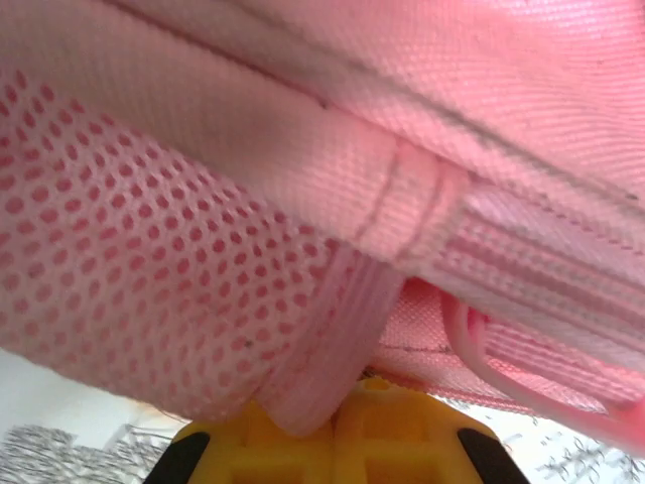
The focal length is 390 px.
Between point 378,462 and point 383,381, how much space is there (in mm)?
25

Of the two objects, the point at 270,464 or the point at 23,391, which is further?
the point at 23,391

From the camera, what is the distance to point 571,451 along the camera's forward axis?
136 mm

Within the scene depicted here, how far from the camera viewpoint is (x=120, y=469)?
0.13 meters

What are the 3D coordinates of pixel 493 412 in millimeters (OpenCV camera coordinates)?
(56, 57, 131)

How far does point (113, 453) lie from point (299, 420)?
0.10 m

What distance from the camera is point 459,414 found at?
6.8 cm

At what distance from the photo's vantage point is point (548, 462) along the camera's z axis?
0.14 metres

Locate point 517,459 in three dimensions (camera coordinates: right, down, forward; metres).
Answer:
(0.067, 0.076, 0.136)

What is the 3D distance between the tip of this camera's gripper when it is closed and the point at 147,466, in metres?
0.08

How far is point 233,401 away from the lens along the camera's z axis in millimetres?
64

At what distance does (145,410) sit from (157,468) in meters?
0.08

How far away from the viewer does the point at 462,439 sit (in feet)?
0.20

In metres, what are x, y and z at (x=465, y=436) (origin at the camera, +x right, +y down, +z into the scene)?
(0.022, 0.030, 0.061)

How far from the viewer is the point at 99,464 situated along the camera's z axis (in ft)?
0.42

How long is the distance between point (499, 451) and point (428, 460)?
1.0 cm

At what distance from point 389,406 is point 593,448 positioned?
4.43 inches

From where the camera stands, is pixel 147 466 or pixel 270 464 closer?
pixel 270 464

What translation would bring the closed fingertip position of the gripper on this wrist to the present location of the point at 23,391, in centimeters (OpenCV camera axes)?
(-9.5, 1.2, 2.6)

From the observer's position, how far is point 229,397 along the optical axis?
0.07 metres

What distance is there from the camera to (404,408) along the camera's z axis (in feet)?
0.23

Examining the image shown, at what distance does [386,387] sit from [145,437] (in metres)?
0.09

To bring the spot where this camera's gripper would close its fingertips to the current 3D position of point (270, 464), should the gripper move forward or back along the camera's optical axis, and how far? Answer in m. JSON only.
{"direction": "back", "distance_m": 0.036}
